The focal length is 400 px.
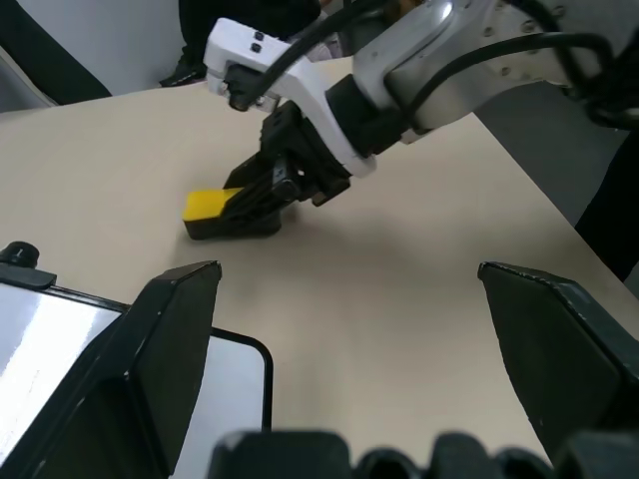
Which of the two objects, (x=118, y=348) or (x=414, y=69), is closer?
(x=118, y=348)

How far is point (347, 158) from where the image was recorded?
230mm

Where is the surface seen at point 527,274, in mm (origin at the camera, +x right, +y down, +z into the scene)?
(44, 7, 83)

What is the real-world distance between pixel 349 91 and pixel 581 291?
177 millimetres

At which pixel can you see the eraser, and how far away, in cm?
[207, 206], 27.6 cm

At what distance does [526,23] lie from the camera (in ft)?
0.607

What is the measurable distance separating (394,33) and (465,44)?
3.7cm

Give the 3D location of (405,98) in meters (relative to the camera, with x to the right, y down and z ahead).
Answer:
(0.047, -0.079, 0.215)

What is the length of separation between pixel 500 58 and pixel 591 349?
0.182 meters

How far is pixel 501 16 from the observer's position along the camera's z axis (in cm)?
18.6

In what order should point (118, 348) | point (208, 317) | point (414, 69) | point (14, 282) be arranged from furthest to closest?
point (414, 69) → point (14, 282) → point (208, 317) → point (118, 348)

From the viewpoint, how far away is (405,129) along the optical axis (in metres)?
0.228

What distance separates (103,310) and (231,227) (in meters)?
0.124

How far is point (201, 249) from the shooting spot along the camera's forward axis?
269 mm

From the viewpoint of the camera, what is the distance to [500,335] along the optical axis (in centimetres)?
9.3

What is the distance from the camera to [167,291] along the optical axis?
0.241 ft

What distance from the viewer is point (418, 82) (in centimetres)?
20.9
